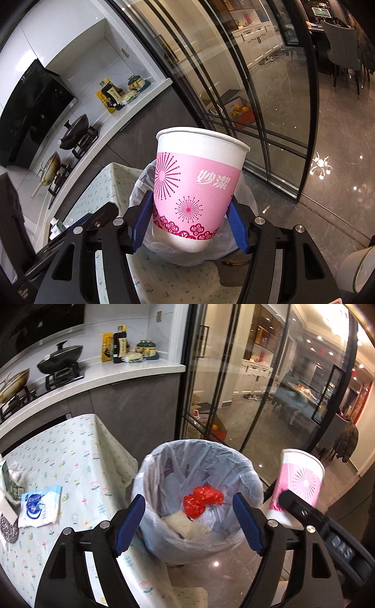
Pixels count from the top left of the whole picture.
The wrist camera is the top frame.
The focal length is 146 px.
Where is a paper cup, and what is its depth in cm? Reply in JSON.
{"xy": [197, 187], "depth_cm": 9.1}
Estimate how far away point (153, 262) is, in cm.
25.6
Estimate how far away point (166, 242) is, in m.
0.099
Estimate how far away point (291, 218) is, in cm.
65.8
